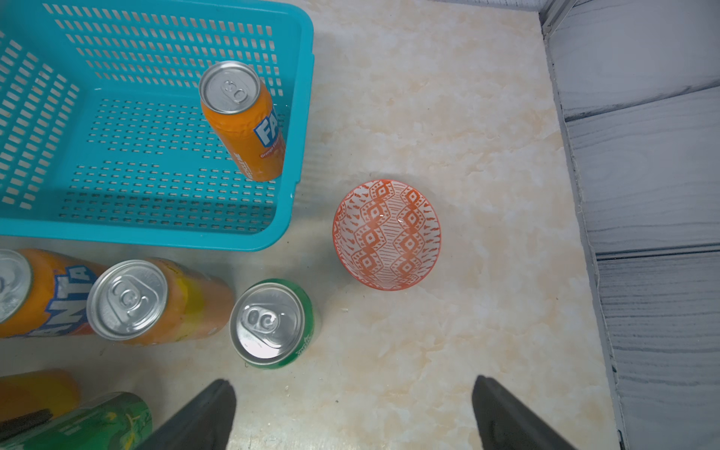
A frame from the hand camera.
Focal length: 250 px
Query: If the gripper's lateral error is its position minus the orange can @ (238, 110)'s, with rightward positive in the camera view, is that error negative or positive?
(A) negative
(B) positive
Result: B
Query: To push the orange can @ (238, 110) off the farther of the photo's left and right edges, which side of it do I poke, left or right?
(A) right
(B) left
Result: B
